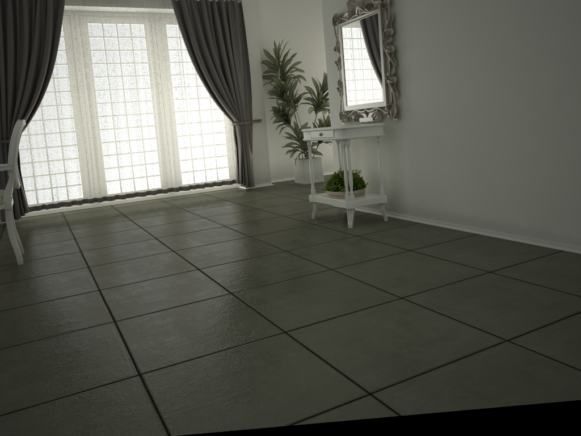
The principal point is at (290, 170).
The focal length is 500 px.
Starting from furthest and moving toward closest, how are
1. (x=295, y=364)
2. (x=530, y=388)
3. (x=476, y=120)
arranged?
(x=476, y=120) > (x=295, y=364) > (x=530, y=388)

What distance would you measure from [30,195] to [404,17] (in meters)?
4.63

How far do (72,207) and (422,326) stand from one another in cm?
547

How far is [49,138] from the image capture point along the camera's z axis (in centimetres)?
598

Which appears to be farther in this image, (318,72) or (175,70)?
(318,72)

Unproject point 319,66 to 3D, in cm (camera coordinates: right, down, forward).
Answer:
(47, -167, 802)

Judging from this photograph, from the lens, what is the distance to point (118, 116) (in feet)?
20.5

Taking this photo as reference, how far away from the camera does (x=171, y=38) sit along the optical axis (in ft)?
21.5

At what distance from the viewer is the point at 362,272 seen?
2790mm

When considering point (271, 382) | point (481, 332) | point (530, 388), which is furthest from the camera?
point (481, 332)

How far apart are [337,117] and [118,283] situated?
2.69 m

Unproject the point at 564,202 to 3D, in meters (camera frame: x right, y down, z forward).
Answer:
(1.57, 0.19, 2.87)

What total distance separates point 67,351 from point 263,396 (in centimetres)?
95

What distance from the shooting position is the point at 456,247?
3.14m

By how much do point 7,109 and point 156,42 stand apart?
194 centimetres

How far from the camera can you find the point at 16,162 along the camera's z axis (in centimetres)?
398

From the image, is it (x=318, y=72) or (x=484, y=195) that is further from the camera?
(x=318, y=72)

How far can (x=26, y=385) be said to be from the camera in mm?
1791

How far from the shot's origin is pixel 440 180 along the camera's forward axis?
3.73 meters

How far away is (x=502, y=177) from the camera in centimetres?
323

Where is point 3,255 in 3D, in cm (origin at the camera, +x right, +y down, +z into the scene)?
(-231, 68, 403)

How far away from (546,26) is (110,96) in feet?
17.4

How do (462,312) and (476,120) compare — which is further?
(476,120)
